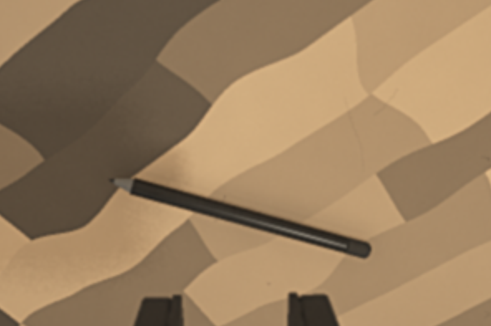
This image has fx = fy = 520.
fingertips to the pen along approach axis	0.086 meters
